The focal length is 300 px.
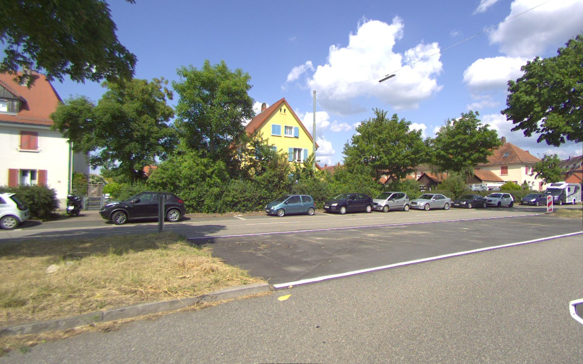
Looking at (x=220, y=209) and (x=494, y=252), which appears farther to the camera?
(x=220, y=209)

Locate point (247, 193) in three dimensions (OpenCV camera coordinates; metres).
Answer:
(-3.19, 0.62, 20.52)

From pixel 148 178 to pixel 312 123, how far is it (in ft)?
45.6

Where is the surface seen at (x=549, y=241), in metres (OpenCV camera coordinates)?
(6.94, 1.50, 8.11)

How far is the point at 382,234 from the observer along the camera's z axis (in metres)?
9.23

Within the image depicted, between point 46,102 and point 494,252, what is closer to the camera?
point 494,252

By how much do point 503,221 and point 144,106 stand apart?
20446 millimetres

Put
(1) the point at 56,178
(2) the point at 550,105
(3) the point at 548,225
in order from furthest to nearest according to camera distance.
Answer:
(1) the point at 56,178 > (2) the point at 550,105 > (3) the point at 548,225

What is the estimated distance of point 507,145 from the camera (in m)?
56.4

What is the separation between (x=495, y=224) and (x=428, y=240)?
19.0 feet

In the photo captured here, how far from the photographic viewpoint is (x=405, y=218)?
1527 cm

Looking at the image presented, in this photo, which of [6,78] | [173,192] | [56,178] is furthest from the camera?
[56,178]

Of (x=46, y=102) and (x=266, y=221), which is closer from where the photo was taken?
(x=266, y=221)

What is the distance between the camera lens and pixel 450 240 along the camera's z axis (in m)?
8.11

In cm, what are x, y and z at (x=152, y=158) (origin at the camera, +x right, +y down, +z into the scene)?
(-857, -150, 1809)

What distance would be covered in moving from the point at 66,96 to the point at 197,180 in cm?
828

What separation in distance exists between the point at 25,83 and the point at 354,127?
83.4 ft

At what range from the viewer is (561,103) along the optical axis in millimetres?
24692

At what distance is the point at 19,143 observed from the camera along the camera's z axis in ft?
74.3

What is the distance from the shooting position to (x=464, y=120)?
32.8 m

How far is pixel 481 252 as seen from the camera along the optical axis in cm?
661

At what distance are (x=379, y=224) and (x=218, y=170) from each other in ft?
39.2

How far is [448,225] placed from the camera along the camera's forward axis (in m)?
11.7
